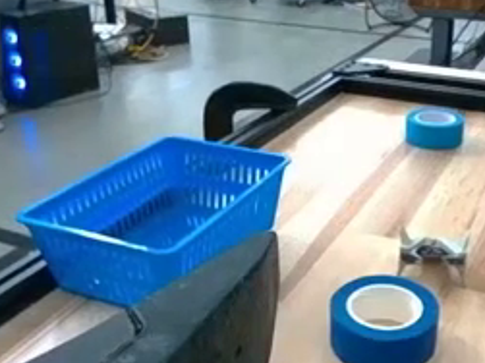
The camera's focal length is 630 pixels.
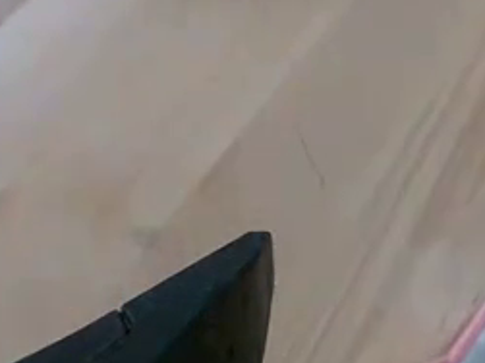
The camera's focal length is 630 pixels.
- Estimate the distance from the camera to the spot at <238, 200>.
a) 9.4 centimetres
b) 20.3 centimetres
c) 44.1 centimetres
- b) 20.3 centimetres
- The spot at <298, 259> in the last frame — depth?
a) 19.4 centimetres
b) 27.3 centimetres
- a) 19.4 centimetres
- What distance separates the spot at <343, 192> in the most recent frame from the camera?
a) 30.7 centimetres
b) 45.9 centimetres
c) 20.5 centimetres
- c) 20.5 centimetres
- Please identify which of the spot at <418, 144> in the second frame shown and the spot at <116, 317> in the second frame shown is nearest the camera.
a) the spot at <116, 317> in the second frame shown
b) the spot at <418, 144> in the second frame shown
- a) the spot at <116, 317> in the second frame shown
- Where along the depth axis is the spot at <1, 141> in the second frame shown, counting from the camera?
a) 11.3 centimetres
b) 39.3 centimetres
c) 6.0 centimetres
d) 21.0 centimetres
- d) 21.0 centimetres
